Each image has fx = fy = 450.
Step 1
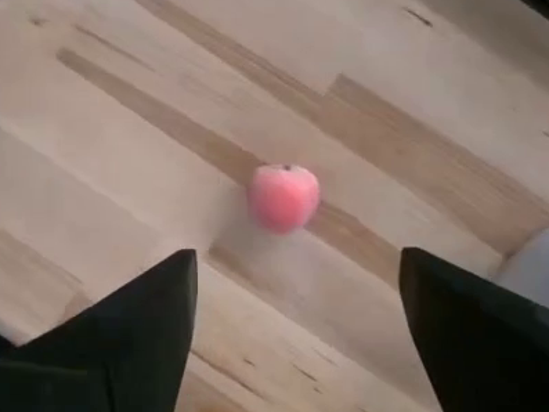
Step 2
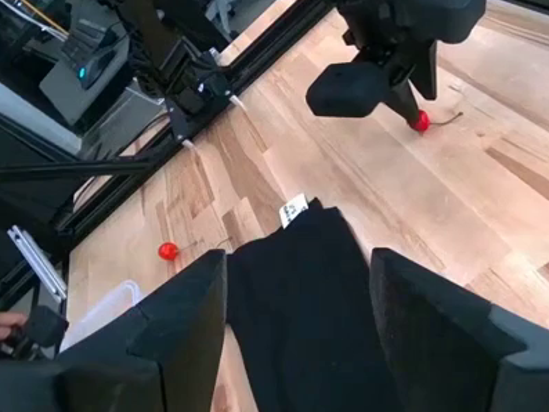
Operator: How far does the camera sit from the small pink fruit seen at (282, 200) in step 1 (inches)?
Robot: 7.8 inches
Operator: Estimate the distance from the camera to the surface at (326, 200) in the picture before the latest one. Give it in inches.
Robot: 8.8 inches
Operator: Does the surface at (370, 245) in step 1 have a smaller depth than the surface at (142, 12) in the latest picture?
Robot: yes
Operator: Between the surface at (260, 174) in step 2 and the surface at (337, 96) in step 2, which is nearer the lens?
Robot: the surface at (337, 96) in step 2
